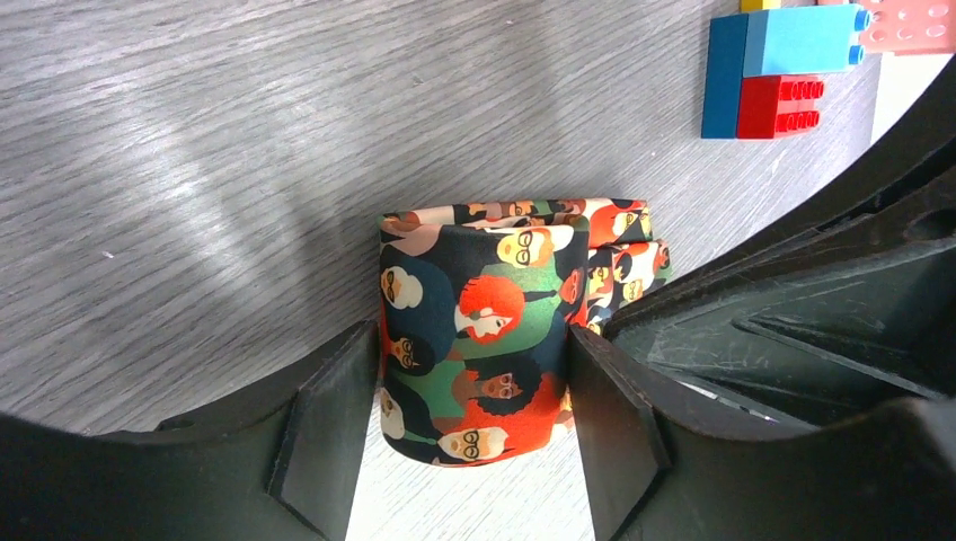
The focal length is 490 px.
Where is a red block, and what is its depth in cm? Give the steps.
Pixel: (778, 115)
Edges: (781, 76), (781, 136)
Size in the image = 136 - 76 = 60 px
Actual size ~ 3.1 cm
Distance from the camera = focal length * actual size / size in the image = 490 * 3.1 / 60 = 25.3 cm
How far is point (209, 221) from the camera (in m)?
0.121
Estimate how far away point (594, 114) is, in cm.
21.3
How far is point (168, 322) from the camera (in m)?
0.120
